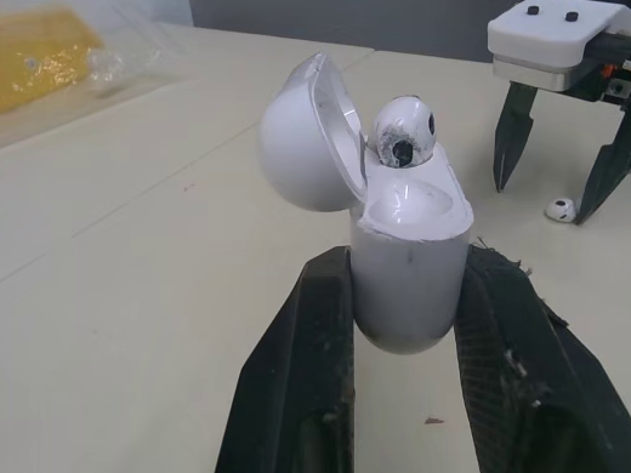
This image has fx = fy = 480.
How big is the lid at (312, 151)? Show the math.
Actual size ≈ 2.6 cm
Opposite edges: (309, 59), (314, 210)
Size in pixels = √((314 − 309)² + (210 − 59)²) = 151 px
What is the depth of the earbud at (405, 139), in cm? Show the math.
Actual size ≈ 1.3 cm
Opposite edges: (402, 97), (407, 166)
Size in pixels = √((407 − 402)² + (166 − 97)²) = 69 px
Depth = focal length × actual size ÷ size in pixels = 480 × 1.3 ÷ 69 = 9.0 cm
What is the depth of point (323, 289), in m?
0.074
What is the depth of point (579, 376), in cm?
6.3
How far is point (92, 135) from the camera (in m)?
0.384
